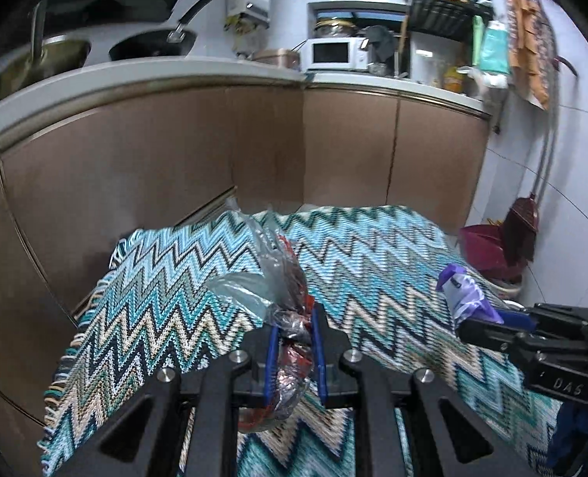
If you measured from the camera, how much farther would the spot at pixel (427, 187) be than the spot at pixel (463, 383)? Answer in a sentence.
Relative to the camera, the spot at pixel (427, 187) is deeper than the spot at pixel (463, 383) by 33.4 inches.
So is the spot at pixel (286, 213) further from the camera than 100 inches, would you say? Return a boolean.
false
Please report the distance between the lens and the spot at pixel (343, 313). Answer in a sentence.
Looking through the camera, the spot at pixel (343, 313) is about 10.1 inches away.
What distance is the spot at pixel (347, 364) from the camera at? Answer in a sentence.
In camera coordinates, the spot at pixel (347, 364) has a depth of 2.9 inches.
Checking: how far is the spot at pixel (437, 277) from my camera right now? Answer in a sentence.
From the viewpoint of this photo, the spot at pixel (437, 277) is 11.6 inches away.
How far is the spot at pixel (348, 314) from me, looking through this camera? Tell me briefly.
The depth of the spot at pixel (348, 314) is 10.1 inches.
